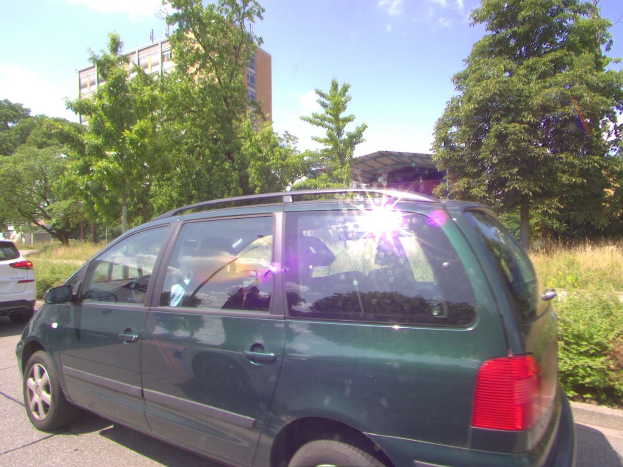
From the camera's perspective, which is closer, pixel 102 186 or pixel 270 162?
pixel 102 186

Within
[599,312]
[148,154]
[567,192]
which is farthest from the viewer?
[567,192]

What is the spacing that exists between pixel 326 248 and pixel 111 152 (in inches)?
330

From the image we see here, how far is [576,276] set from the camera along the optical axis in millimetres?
8788

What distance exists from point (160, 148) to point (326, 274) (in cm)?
794

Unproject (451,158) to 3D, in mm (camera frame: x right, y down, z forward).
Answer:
(5624, -2870, 15114)

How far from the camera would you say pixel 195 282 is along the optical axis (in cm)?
261

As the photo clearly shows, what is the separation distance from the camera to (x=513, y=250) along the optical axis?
178 cm

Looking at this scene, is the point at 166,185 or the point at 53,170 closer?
the point at 166,185

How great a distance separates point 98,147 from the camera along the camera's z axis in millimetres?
8211

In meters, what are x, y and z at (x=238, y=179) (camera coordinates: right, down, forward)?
(-3.73, -2.64, 19.88)

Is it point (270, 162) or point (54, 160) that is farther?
point (54, 160)

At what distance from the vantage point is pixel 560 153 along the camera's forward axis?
12805mm

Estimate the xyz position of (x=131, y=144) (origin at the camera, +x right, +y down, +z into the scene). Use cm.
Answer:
(-369, -174, 806)

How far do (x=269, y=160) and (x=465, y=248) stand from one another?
1822cm

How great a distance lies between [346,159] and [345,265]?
15.4 meters

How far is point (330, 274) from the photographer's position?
232 centimetres

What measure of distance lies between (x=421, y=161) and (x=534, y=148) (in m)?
34.4

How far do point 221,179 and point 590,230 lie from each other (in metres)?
18.3

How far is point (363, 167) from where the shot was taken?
1788 inches

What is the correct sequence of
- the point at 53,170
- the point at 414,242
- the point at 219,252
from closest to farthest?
the point at 414,242
the point at 219,252
the point at 53,170

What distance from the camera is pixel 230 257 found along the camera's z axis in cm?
264

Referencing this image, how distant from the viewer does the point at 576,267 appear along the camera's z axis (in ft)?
29.2
